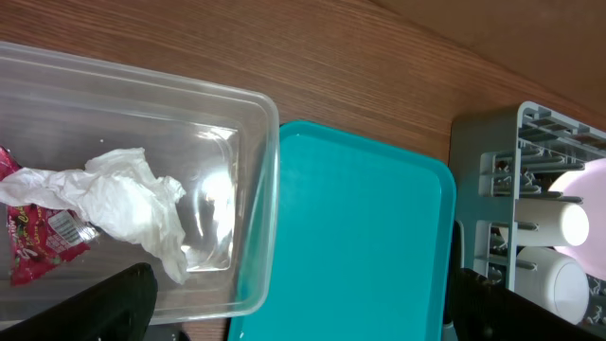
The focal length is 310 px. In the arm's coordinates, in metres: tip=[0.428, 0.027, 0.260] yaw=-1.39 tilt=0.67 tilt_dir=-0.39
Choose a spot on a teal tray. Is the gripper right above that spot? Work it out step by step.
Teal tray: at (366, 206)
Going straight down, the gripper lands at: (207, 222)
Error right in the image ≈ 0.206 m
Error up in the image ≈ 0.017 m
Image right, in the arm's axes = (cos(yaw), sin(yaw)) = (cos(-1.39), sin(-1.39)) = (0.180, -0.984)
Image up, in the arm's axes = (-sin(yaw), cos(yaw)) = (0.984, 0.180)
Move = error right * image right + error up * image up = 0.206 * (0.180, -0.984) + 0.017 * (0.984, 0.180) = (0.054, -0.200) m
Target = tip + move = (0.428, 0.027) + (0.054, -0.200) = (0.482, -0.173) m
Length of the move = sqrt(0.054^2 + (-0.200)^2) = 0.207 m
Lined up (within 0.02 m)? 0.207 >= 0.02, so no
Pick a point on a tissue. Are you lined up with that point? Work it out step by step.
Tissue: at (123, 199)
Going straight down, the gripper lands at: (207, 222)
Error right in the image ≈ -0.076 m
Error up in the image ≈ 0.024 m
Image right, in the arm's axes = (cos(yaw), sin(yaw)) = (cos(-1.39), sin(-1.39)) = (0.180, -0.984)
Image up, in the arm's axes = (-sin(yaw), cos(yaw)) = (0.984, 0.180)
Move = error right * image right + error up * image up = -0.076 * (0.180, -0.984) + 0.024 * (0.984, 0.180) = (0.010, 0.079) m
Target = tip + move = (0.428, 0.027) + (0.010, 0.079) = (0.438, 0.106) m
Length of the move = sqrt(0.010^2 + 0.079^2) = 0.080 m
Lined up (within 0.02 m)? 0.080 >= 0.02, so no
